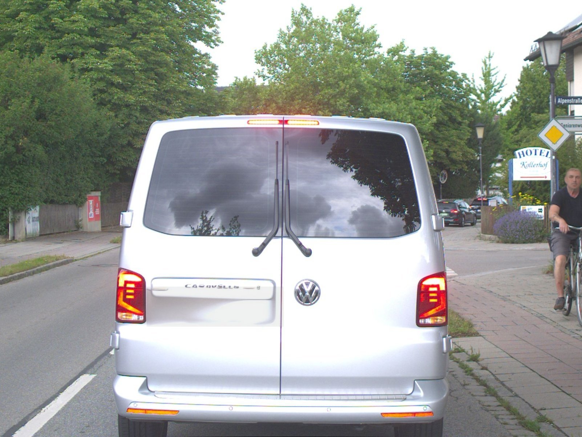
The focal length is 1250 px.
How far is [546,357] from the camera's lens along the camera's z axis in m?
11.7

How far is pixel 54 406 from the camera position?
9.09 meters

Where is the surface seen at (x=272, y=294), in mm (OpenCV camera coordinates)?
(-95, 384, 6388)

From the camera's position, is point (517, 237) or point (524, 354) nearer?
point (524, 354)

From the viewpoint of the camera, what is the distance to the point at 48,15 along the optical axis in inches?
1949

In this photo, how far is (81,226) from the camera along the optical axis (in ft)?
151

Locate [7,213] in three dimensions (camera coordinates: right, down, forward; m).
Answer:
(-8.71, -0.15, 38.16)

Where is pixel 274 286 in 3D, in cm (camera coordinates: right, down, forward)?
(-9, 35, 641)

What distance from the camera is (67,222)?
144 feet

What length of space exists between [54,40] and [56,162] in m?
10.7

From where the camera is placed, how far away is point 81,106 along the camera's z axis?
1506 inches

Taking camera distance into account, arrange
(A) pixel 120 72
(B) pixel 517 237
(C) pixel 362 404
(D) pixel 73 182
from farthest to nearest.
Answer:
(A) pixel 120 72
(D) pixel 73 182
(B) pixel 517 237
(C) pixel 362 404

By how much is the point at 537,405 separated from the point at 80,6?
43901 millimetres

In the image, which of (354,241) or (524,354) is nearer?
(354,241)

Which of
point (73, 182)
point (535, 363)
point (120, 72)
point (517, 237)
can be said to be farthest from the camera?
point (120, 72)

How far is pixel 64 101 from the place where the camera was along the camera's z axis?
3806 centimetres

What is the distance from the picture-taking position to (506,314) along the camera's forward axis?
1543cm

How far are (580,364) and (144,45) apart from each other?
4187 cm

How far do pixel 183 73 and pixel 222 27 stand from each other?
477 centimetres

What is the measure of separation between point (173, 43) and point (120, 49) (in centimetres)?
215

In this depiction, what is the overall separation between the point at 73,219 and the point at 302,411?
39311 millimetres

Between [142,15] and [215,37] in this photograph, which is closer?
[142,15]

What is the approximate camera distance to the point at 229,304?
6398mm
